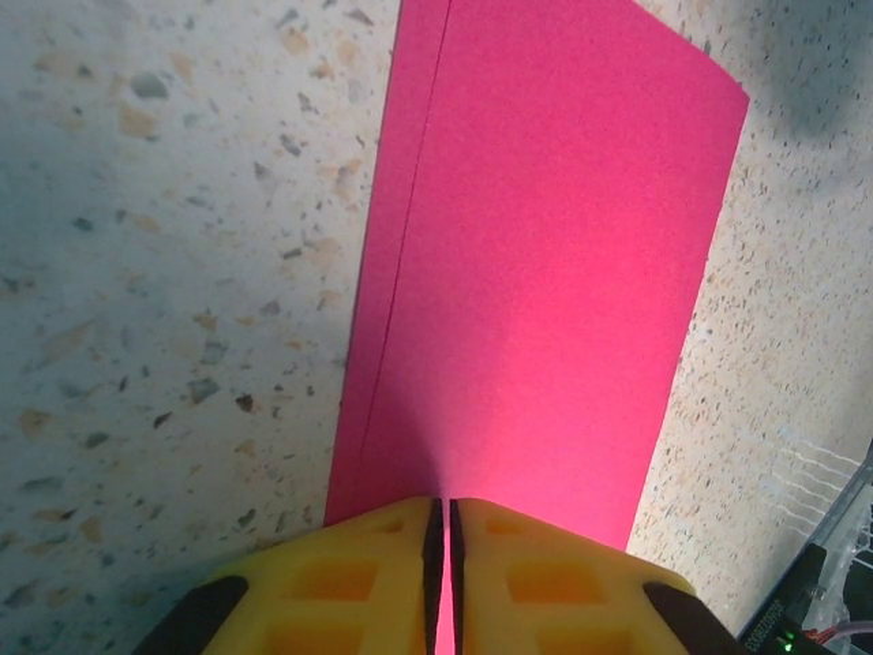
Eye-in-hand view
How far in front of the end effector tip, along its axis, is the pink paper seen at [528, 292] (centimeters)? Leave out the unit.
1.9
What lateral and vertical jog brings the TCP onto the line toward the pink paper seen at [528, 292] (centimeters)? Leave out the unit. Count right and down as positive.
1.5, -3.6
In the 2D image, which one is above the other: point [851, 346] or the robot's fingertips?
point [851, 346]
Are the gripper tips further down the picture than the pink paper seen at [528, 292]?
yes
